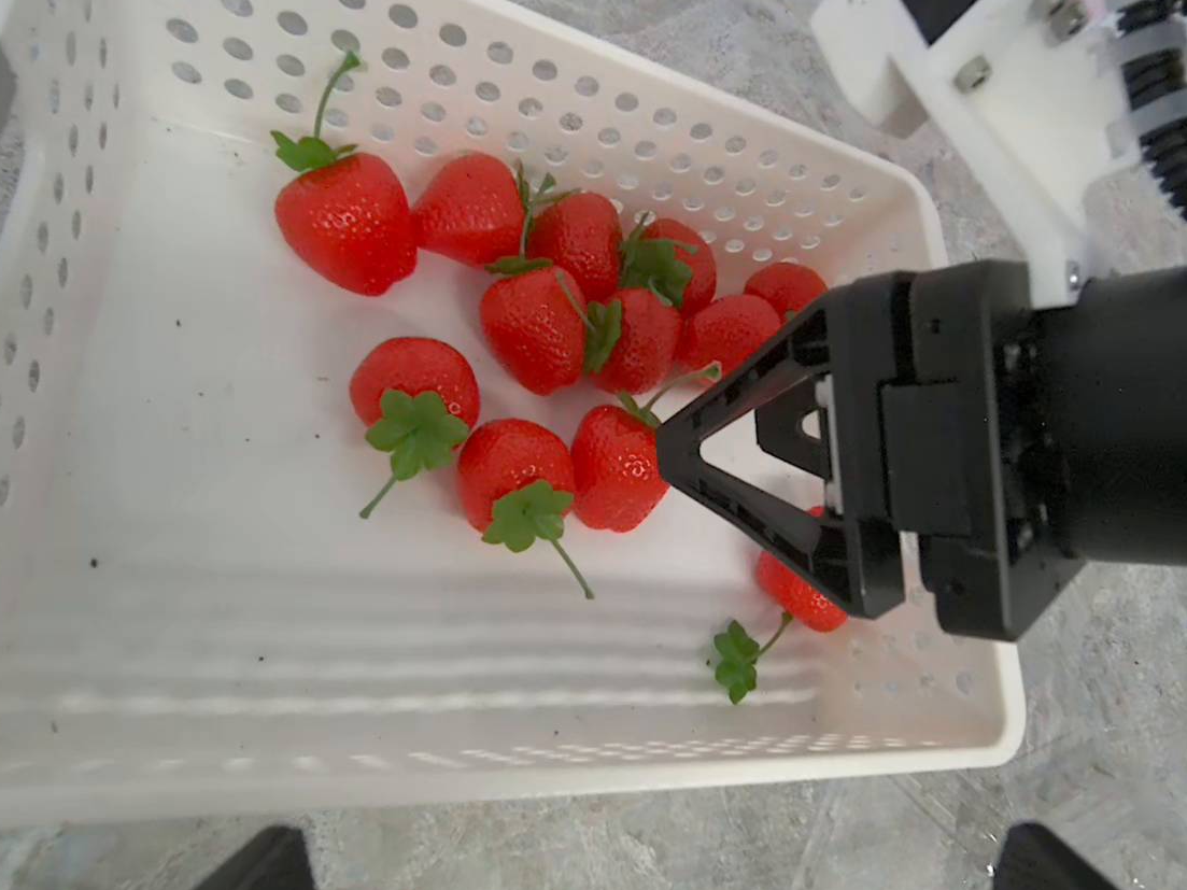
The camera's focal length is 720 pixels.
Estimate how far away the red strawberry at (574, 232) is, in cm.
25.7
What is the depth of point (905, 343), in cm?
13.9
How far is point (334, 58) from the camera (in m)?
0.23
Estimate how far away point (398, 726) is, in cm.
22.1
